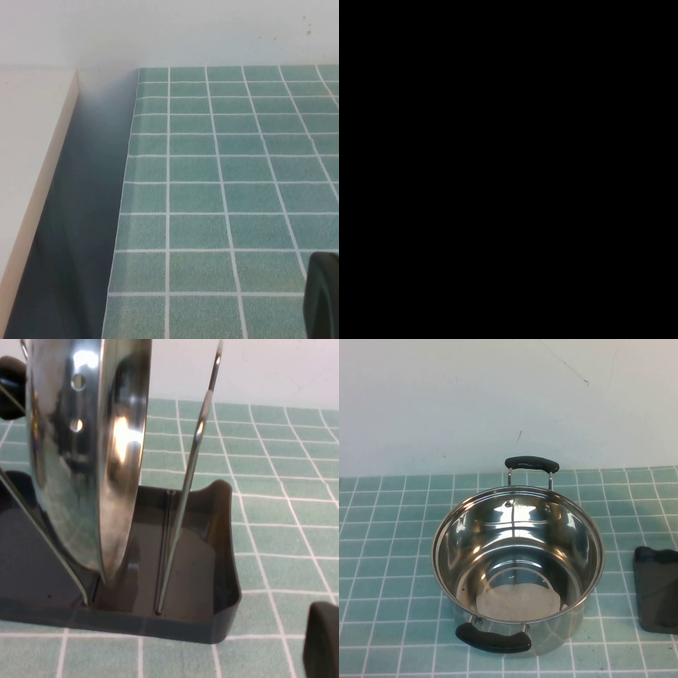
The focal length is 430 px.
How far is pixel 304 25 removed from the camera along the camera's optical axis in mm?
608

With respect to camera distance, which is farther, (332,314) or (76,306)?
(76,306)

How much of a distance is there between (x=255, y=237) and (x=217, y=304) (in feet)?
0.253

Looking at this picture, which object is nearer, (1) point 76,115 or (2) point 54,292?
(1) point 76,115

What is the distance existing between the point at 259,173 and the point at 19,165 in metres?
0.249

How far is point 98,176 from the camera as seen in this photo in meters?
0.762

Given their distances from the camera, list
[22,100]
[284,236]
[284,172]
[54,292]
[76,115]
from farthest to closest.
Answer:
[54,292]
[76,115]
[22,100]
[284,172]
[284,236]

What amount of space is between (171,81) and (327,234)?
0.331 m

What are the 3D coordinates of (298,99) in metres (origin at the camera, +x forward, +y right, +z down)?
(0.559, 0.168, -0.091)

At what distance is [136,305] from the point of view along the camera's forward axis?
30.4 centimetres

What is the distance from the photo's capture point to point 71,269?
3.021 feet

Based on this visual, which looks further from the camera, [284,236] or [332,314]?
[284,236]

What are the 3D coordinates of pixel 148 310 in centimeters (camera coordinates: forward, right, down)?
(30.0, -1.5, 9.9)

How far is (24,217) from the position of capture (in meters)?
0.388

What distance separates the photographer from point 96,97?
26.49 inches

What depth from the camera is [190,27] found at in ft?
1.994

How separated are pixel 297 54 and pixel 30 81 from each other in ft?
1.287

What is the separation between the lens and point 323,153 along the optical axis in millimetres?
459

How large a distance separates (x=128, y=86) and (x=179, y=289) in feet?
1.367

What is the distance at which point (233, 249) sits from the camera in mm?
347

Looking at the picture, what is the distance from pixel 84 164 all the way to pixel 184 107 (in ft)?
0.892

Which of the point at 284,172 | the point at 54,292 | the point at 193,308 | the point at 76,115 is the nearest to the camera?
the point at 193,308

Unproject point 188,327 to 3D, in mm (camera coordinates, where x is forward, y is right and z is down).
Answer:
(289, 13, 107)
